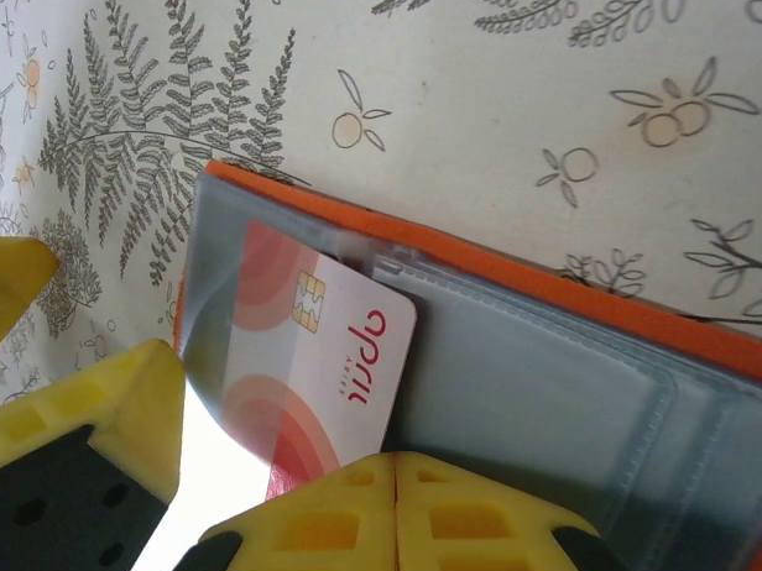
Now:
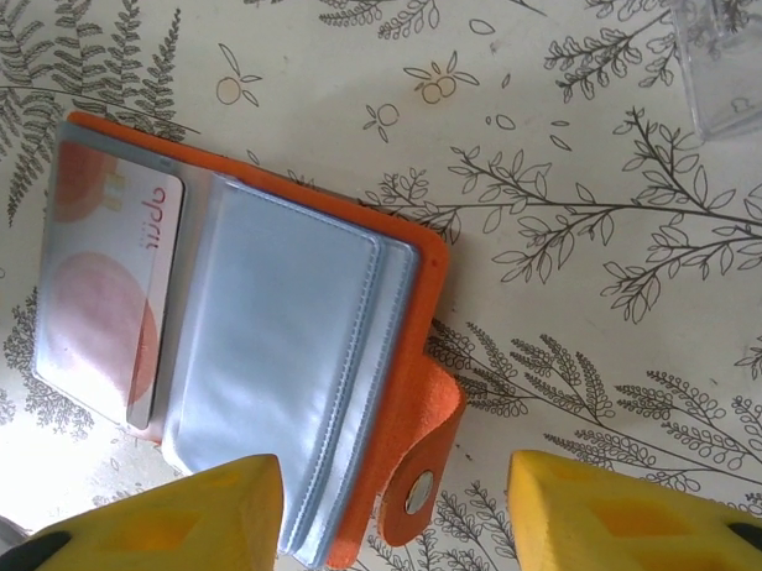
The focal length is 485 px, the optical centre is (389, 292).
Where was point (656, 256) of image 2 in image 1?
out of view
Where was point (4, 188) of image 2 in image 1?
[118, 238]
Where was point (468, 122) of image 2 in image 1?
[730, 179]
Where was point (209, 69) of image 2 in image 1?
[325, 104]
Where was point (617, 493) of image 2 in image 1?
on the gripper
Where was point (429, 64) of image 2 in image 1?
[660, 83]
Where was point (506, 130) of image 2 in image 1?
out of view
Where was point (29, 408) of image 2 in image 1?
hidden
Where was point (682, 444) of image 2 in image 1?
out of view
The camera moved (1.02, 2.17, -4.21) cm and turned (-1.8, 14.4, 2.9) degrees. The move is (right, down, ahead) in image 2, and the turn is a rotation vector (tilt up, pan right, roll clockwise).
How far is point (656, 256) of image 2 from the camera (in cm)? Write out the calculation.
In image 1: out of view, so can't triangulate
Estimated depth: about 11.0 cm
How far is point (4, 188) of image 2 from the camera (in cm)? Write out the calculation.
In image 1: (118, 238)
Lens distortion: small
Corrected for the turn = (118, 238) rotated by (1.8, -14.4, -2.9) degrees = (-78, 230)
Parallax in x = -78 - 4 = -82 px
Pixels from centre = -78 - 389 = -467 px
Depth = (focal length * move right - pixels from centre * move ahead) / parallax = (485 * 1.02 - (-467) * (-4.21)) / (-82) = (494.7 - 1966.07) / (-82) = -1471.37 / (-82) = 17.9 cm
